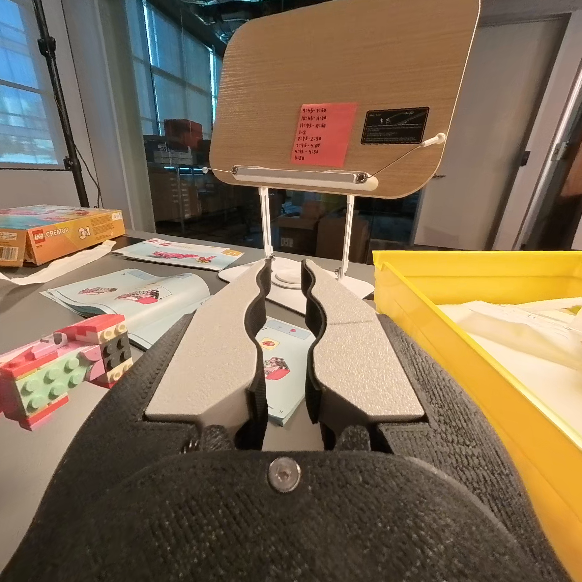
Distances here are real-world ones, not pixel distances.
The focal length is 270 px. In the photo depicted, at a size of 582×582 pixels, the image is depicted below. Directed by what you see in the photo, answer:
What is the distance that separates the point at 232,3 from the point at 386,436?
16.167 ft

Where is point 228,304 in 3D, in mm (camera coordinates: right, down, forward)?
(-23, 5, 100)

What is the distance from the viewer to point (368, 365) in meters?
0.077

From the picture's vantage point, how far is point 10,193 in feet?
8.071

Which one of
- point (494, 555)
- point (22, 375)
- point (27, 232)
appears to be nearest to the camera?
point (494, 555)

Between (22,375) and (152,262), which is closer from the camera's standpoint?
(22,375)

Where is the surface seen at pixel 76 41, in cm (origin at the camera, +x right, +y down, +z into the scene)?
(-216.6, -251.9, 263.7)

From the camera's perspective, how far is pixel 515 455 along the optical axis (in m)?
0.105

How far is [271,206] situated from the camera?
4.329m

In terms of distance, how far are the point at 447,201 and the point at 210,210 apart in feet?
11.231

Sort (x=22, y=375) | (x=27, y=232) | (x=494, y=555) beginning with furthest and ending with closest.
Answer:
(x=27, y=232) > (x=22, y=375) > (x=494, y=555)

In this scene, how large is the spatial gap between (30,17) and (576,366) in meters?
4.309

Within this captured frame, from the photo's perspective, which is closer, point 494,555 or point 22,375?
point 494,555

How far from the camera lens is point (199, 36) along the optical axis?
413.8cm

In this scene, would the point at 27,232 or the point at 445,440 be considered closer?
the point at 445,440

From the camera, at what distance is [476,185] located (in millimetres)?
3382

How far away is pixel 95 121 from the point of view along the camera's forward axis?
290.3 centimetres

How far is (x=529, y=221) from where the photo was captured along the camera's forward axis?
3.269 meters

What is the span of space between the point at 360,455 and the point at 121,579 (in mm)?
42

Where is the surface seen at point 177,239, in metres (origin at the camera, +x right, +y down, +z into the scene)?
(-0.282, -0.129, 0.660)

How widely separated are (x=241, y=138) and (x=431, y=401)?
44.7cm

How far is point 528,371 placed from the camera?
16.0cm

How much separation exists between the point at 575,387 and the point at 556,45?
443.6 centimetres
